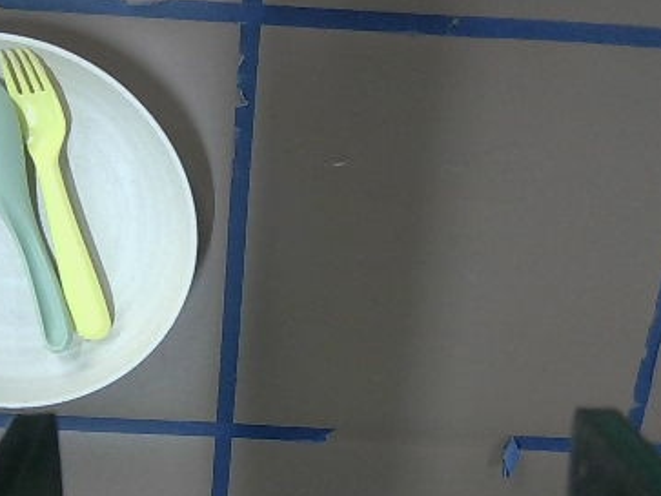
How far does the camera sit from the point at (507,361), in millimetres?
495 millimetres
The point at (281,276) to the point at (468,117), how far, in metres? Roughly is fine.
0.13 metres
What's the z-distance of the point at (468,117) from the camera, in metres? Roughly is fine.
0.44 metres
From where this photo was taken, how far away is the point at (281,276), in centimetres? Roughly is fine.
46 centimetres
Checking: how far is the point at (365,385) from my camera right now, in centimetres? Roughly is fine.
49 centimetres
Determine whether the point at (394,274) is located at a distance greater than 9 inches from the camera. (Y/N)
Y
